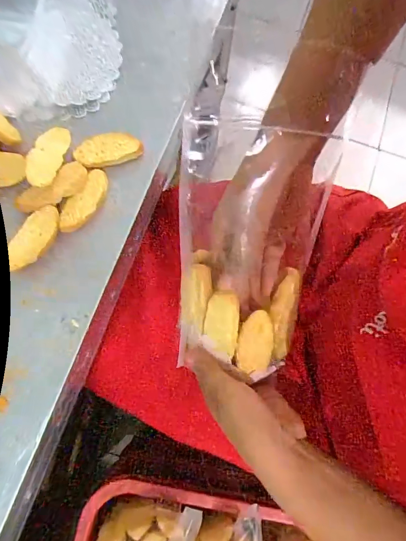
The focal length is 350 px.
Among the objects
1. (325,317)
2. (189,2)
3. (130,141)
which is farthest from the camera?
(189,2)

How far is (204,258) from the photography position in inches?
13.27

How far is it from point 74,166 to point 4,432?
1.004ft

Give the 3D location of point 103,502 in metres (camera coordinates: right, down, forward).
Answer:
(-0.128, 0.298, 0.456)

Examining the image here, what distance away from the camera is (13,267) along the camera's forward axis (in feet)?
1.29

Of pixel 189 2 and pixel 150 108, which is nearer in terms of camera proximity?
pixel 150 108

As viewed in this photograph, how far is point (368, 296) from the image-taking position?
384 millimetres

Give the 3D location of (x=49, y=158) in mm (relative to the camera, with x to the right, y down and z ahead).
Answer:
(-179, -130, 414)

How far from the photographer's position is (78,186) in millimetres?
426

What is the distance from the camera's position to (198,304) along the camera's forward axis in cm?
32.2

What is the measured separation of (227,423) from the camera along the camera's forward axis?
29.8cm

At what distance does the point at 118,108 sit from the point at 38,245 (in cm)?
21.8

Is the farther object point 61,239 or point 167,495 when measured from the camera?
point 167,495

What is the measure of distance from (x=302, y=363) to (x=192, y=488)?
24.6 centimetres

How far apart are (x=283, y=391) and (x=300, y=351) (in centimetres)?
4.9

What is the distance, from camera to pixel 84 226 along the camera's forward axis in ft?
1.37

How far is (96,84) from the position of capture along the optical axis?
18.67 inches

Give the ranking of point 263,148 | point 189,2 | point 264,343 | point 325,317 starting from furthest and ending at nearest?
point 189,2 → point 325,317 → point 264,343 → point 263,148

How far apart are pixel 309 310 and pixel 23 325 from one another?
316mm

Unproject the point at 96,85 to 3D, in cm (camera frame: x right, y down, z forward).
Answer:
(-14.2, -24.7, 47.4)

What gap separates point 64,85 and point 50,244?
8.93 inches

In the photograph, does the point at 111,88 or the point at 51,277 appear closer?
the point at 51,277

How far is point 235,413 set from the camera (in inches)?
11.80
